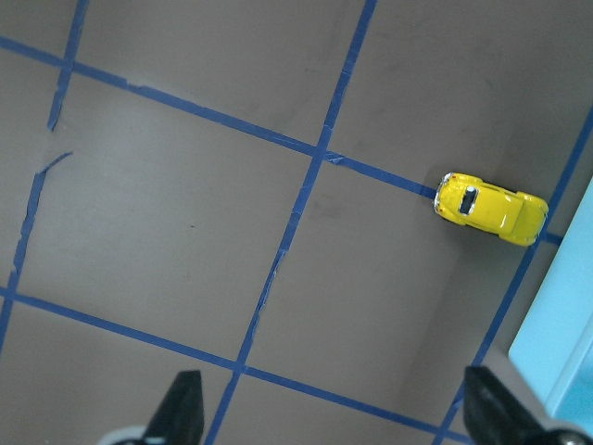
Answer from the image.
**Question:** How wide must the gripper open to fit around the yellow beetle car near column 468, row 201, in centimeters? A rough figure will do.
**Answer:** About 4 cm.

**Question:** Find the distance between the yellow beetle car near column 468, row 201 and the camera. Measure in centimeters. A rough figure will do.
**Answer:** About 39 cm.

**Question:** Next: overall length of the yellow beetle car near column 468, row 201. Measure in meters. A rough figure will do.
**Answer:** About 0.10 m.

